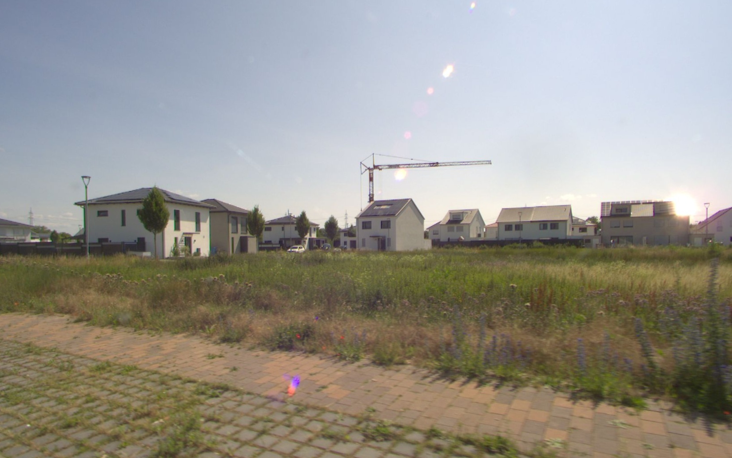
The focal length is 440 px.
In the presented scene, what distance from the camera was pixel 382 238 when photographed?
73.2 metres

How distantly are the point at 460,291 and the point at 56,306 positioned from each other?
418 inches

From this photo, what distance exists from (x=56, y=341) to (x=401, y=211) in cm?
6955

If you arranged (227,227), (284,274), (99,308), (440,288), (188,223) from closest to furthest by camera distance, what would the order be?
(99,308), (440,288), (284,274), (188,223), (227,227)

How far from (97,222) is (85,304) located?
151ft

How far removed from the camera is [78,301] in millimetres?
9260

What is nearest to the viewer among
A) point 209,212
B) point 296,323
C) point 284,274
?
point 296,323

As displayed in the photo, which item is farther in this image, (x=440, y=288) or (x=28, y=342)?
(x=440, y=288)

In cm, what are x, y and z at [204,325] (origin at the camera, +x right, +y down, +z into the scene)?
(-269, 154, 709)

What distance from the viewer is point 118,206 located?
47.7 m

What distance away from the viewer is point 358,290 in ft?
43.3

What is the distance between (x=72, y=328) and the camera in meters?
7.48

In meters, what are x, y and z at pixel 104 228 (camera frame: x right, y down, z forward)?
(-29.65, -0.12, 48.00)

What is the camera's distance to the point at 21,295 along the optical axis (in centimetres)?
1010

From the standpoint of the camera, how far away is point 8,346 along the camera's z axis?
20.5 ft

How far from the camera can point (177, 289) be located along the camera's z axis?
8.48 metres

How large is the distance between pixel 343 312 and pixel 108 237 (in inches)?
1946

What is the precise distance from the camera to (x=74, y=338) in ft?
22.0

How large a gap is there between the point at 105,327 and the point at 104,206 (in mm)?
47795

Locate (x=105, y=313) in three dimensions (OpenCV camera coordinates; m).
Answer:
(-4.89, 1.52, 7.89)

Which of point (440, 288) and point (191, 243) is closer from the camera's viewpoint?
point (440, 288)

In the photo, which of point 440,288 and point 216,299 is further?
point 440,288

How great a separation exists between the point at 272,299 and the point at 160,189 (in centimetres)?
2807
